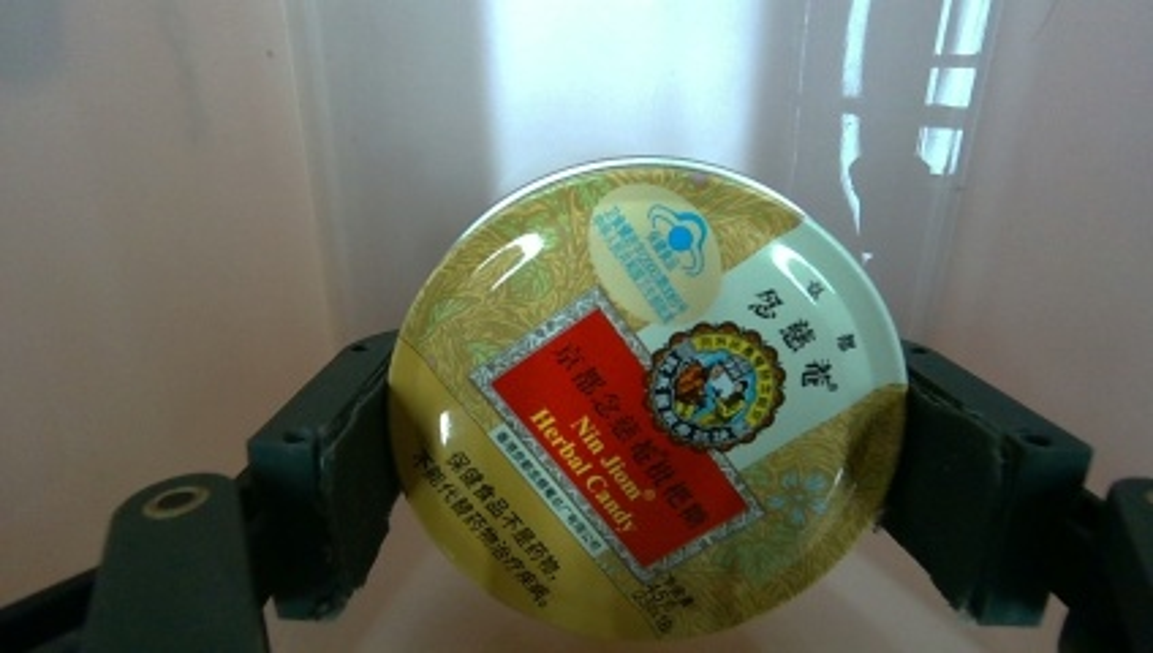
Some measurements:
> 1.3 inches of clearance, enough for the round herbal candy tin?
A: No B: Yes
A
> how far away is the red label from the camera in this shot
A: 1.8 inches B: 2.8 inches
B
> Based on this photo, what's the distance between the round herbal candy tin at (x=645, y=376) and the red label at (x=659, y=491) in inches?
0.6 inches.
